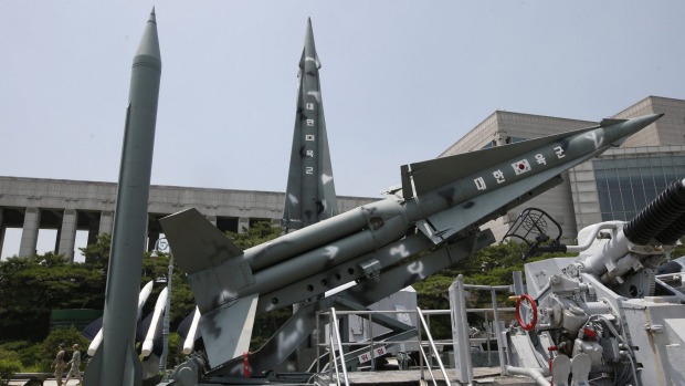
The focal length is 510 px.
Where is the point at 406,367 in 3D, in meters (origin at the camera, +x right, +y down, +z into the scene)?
(1.13, 3.11, 9.02)

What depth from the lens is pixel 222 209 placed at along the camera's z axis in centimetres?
3494

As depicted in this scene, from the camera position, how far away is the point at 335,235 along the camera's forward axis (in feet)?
28.5

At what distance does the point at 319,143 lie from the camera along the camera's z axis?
12117 millimetres

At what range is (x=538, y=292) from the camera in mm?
6906

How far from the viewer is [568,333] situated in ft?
19.2

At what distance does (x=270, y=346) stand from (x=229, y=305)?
97 centimetres

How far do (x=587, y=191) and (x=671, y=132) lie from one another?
10462 mm

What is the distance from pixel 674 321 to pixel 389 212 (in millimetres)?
4654

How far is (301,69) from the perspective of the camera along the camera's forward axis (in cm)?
1259

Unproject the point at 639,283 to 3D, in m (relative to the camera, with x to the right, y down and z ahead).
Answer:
(3.58, 1.09, 6.12)

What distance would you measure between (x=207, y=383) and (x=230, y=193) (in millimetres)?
28451

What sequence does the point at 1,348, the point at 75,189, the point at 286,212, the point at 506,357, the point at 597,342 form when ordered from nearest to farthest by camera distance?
the point at 597,342 < the point at 506,357 < the point at 286,212 < the point at 1,348 < the point at 75,189

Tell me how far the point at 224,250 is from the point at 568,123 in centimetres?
3904

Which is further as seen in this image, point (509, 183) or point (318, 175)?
point (318, 175)

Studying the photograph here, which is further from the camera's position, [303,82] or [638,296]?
[303,82]

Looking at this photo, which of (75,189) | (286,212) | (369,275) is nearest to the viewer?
(369,275)

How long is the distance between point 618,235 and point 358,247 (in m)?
4.01

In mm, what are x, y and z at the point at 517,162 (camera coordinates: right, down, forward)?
(3219, -569, 9312)

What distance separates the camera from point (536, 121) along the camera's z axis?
3962 cm

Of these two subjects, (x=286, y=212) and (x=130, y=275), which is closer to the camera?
(x=130, y=275)

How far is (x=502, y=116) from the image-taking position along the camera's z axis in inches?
1513

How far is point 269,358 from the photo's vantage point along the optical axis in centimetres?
824
